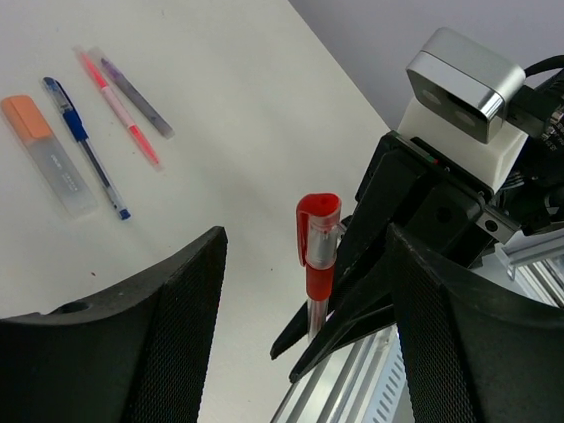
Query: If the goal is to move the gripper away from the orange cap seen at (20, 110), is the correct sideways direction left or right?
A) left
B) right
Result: B
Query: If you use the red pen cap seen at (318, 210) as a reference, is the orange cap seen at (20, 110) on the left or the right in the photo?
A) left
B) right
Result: A
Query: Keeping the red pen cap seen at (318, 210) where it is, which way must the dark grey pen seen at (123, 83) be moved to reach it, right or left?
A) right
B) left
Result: A
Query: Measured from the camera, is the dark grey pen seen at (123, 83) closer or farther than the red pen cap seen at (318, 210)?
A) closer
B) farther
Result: B
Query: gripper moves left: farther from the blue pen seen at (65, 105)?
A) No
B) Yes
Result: A
